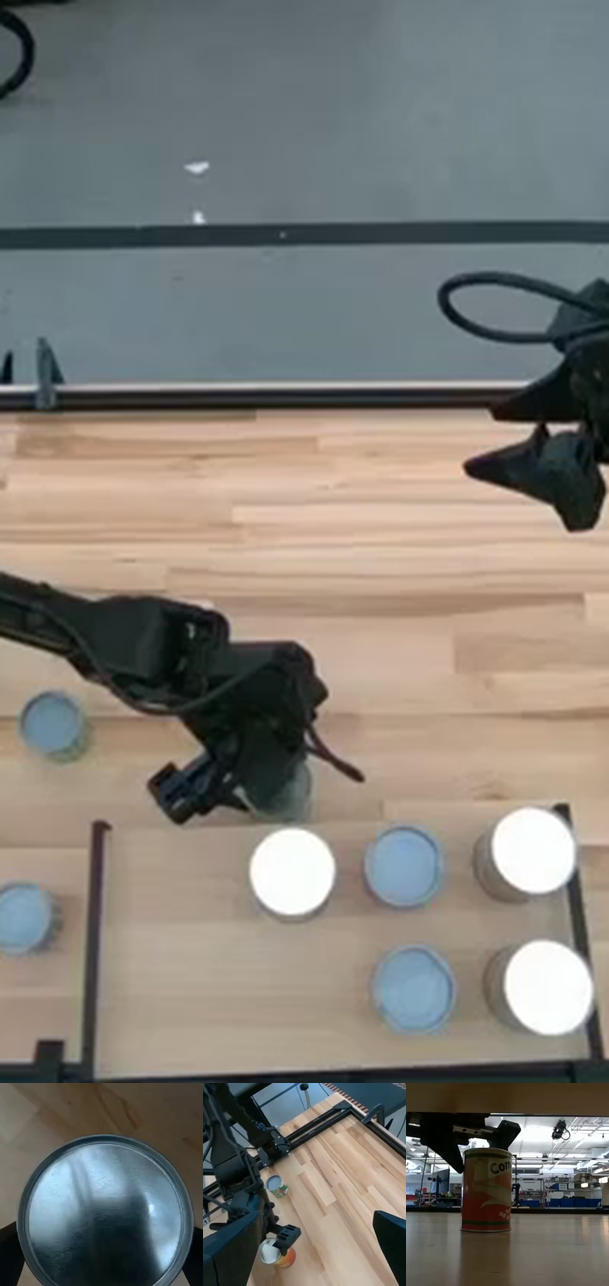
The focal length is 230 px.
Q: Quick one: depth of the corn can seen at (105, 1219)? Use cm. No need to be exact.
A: 9
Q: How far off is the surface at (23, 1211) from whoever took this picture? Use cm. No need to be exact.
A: 8
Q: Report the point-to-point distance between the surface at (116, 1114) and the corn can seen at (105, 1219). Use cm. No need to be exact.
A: 13
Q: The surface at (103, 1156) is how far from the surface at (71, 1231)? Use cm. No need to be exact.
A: 3
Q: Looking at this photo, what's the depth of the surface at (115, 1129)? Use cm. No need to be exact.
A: 20
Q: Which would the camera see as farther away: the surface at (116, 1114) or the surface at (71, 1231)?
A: surface at (116, 1114)
